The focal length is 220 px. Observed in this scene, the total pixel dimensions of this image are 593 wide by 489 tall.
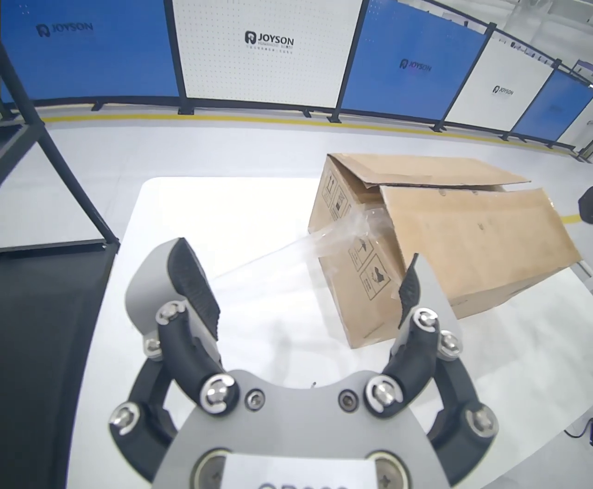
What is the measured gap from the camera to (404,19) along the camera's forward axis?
5.881 feet

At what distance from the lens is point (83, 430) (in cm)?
20.9

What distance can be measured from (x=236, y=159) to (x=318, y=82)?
1175 mm

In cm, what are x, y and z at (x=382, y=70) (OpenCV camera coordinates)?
(78.7, -172.8, 211.6)

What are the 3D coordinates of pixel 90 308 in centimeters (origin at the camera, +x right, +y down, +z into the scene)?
(-48.9, 14.8, 48.2)

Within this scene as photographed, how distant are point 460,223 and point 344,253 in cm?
13.5

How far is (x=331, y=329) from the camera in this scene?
1.079 ft

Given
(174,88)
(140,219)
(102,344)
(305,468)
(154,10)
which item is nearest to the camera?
(305,468)

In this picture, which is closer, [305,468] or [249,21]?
[305,468]

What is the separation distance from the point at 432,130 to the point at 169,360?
352.9 cm

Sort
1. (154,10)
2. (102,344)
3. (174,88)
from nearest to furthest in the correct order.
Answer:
(102,344) → (154,10) → (174,88)

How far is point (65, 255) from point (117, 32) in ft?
6.209

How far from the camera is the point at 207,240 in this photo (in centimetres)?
39.0

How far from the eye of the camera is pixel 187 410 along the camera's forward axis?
24.2cm

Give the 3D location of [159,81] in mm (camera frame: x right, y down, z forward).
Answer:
(-1181, -1346, 1729)

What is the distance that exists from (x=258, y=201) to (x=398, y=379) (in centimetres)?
44.7

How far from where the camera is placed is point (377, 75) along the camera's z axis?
2.145 meters

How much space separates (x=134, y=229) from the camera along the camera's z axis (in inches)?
14.85

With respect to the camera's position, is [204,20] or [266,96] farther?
[266,96]

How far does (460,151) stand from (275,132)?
2.179 m

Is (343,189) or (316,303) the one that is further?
(316,303)

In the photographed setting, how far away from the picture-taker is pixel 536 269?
242mm

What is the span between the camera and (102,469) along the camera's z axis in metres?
0.193
